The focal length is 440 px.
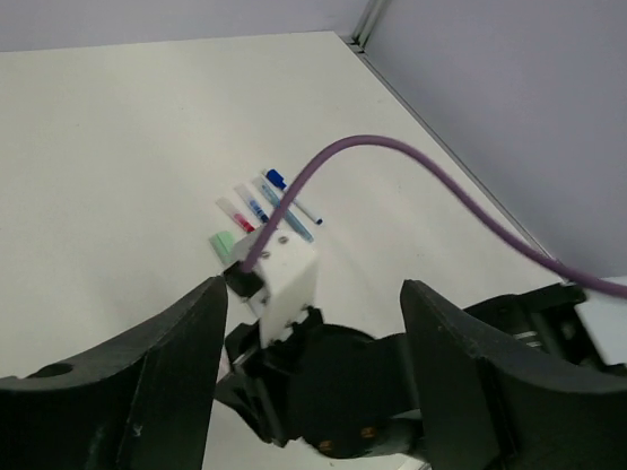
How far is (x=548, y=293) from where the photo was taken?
0.243 metres

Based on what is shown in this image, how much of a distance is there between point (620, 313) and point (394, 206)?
474 millimetres

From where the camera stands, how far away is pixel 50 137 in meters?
0.537

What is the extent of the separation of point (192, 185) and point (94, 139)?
13.4cm

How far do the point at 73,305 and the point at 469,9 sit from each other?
0.807 m

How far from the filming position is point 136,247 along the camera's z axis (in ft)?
1.627

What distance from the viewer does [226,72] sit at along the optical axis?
72.7 cm

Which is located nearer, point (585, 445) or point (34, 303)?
point (585, 445)

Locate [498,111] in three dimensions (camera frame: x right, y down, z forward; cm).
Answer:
(35.3, -23.6, 82.6)

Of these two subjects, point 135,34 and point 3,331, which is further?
point 135,34

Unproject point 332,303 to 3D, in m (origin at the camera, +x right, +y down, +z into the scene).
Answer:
(0.024, 0.085, 0.546)

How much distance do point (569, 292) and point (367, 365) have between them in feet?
0.413

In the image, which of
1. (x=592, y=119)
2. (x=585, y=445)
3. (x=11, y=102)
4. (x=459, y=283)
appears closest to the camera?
(x=585, y=445)

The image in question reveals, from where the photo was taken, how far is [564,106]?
739mm

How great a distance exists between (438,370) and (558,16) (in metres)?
0.803

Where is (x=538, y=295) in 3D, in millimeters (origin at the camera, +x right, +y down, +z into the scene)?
(127, 34, 244)

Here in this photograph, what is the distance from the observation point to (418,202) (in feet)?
2.352

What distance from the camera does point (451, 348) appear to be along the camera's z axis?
9.7 centimetres

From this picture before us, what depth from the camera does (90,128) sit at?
56.6cm

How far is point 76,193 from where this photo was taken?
50.8 cm

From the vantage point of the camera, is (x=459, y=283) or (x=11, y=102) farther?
(x=459, y=283)

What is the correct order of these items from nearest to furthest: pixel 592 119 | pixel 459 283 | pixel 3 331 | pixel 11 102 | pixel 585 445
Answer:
pixel 585 445
pixel 3 331
pixel 11 102
pixel 459 283
pixel 592 119

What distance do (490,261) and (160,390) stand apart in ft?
2.241
